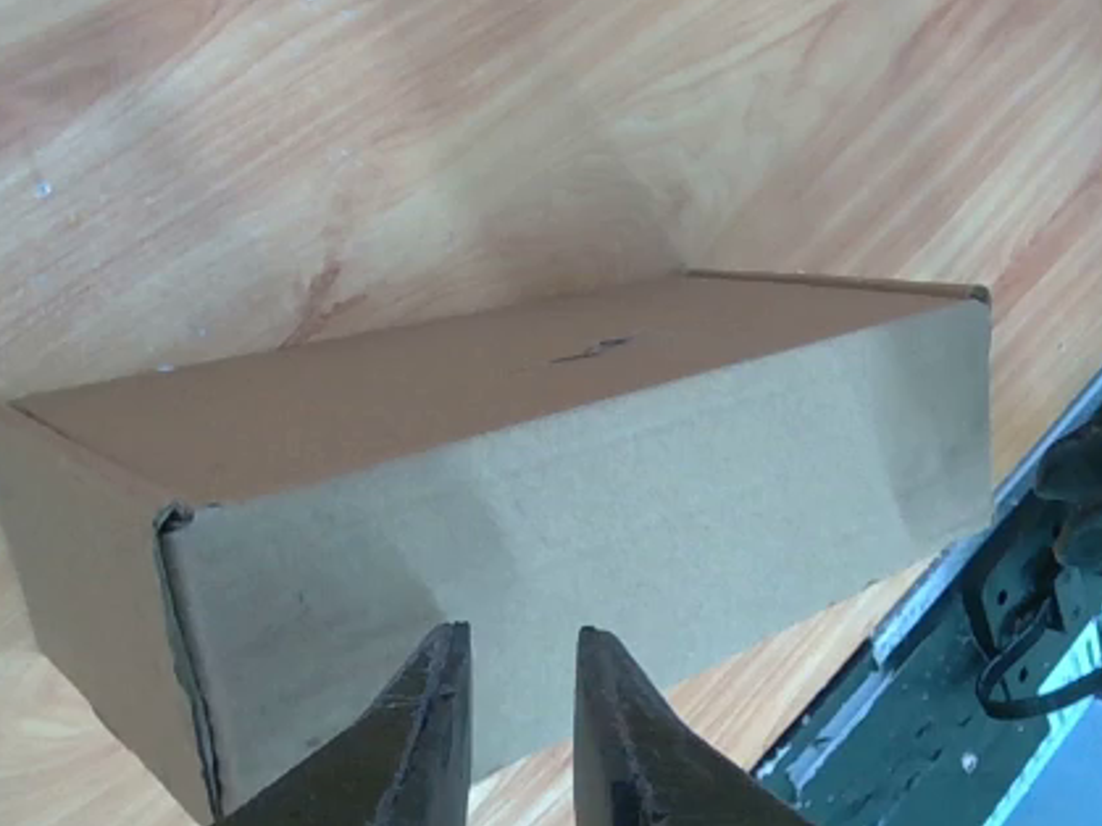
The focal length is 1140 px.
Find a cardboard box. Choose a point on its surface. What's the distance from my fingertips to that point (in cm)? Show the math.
Where the fingertips would meet: at (519, 649), depth ≈ 14.9 cm
Cardboard box: at (645, 459), depth ≈ 18.5 cm
Ahead = object depth − fingertip depth = 18.5 − 14.9 = 3.6 cm
Right of the fingertips ≈ 2.0 cm
Down from the fingertips ≈ -2.7 cm
Distance = √(ahead² + right² + down²) = √(3.6² + 2.0² + (-2.7)²) = 4.9 cm
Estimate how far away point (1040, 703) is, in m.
0.420
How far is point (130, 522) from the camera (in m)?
0.147
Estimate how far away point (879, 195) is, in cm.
35.5
